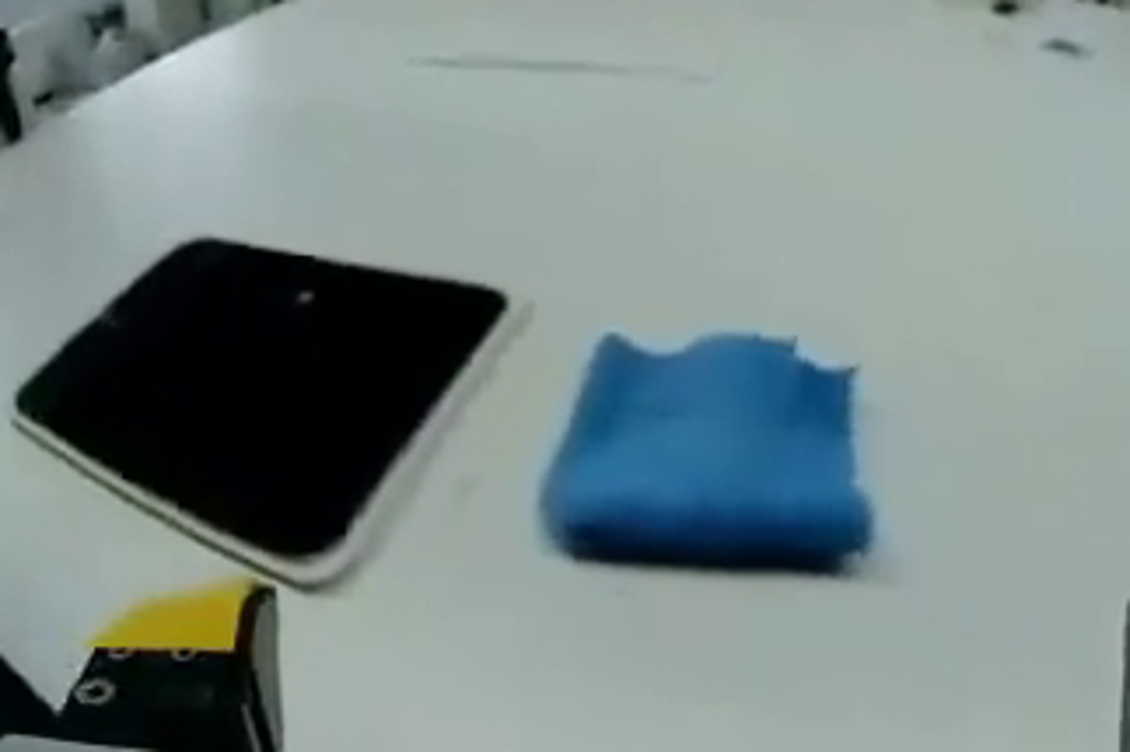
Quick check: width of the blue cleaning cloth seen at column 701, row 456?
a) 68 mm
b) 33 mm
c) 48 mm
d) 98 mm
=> d
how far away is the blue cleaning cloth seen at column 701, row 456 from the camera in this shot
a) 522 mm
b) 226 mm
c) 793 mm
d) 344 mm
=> b
